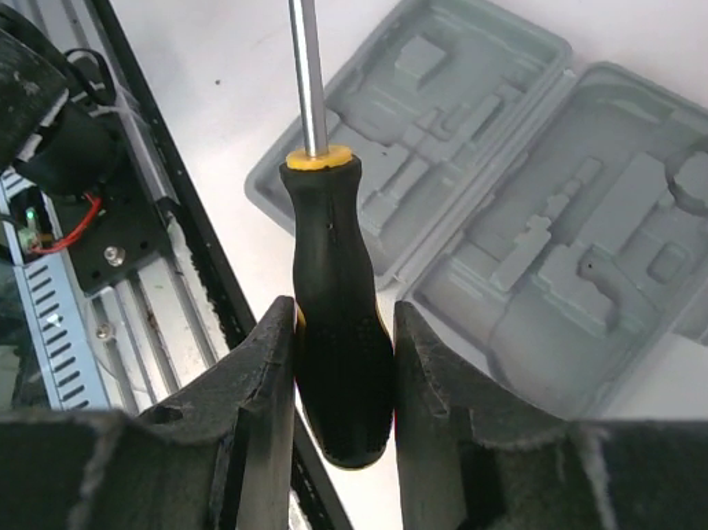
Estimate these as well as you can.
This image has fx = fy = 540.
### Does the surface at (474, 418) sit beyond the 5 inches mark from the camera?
no

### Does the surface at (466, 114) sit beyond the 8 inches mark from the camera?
yes

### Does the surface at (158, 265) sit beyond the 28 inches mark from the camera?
no

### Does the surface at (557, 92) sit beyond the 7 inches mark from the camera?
yes

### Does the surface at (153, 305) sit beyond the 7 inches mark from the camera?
yes

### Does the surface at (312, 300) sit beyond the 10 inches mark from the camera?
no

